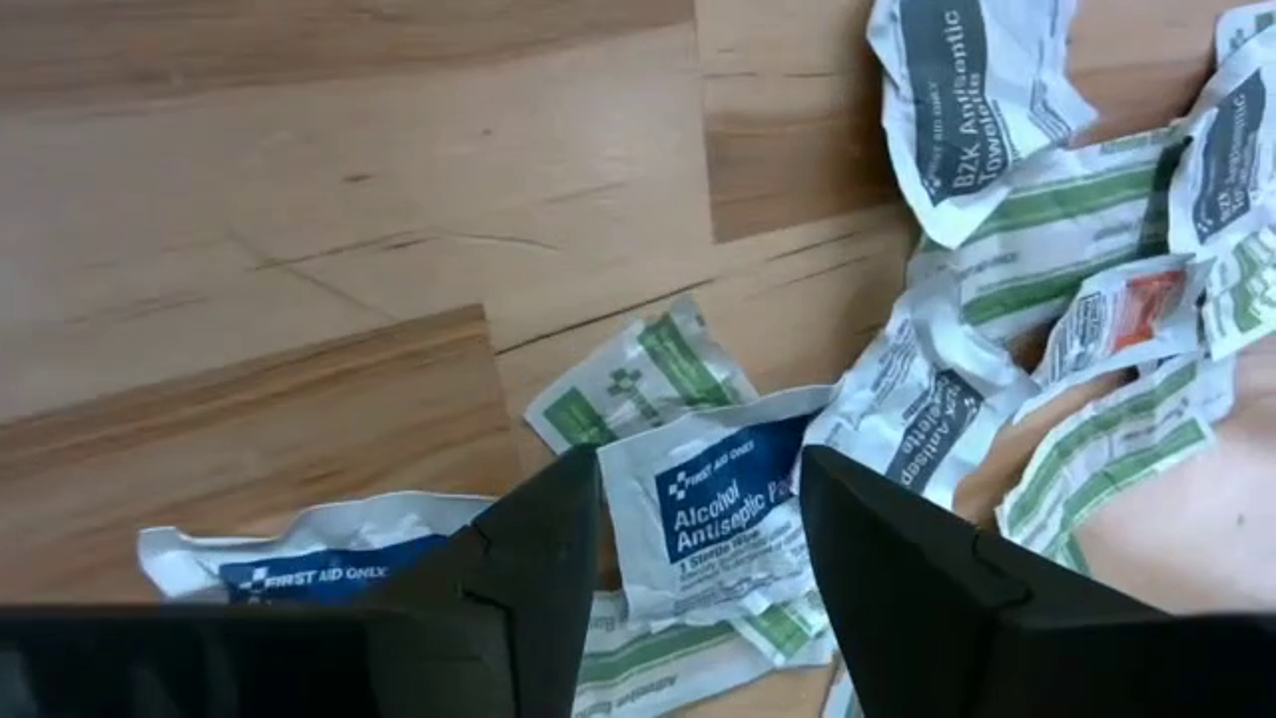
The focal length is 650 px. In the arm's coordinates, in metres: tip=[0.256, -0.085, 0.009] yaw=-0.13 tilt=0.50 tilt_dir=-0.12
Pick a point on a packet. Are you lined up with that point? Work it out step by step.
Packet: at (714, 499)
Spot straight below the gripper: (675, 455)
Offset right in the image ≈ 0.008 m
Offset up in the image ≈ -0.011 m
Image right, in the arm's axes = (cos(yaw), sin(yaw)) = (cos(-0.13), sin(-0.13)) = (0.992, -0.130)
Image up, in the arm's axes = (-sin(yaw), cos(yaw)) = (0.130, 0.992)
Move = offset right · image right + offset up · image up = 0.008 · (0.992, -0.130) + (-0.011) · (0.130, 0.992) = (0.007, -0.012) m
New position = tip + move = (0.256, -0.085) + (0.007, -0.012) = (0.263, -0.097) m
Distance to move = √(0.007² + (-0.012)²) = 0.014 m
Lined up (within 0.02 m)? 0.014 < 0.02, so yes
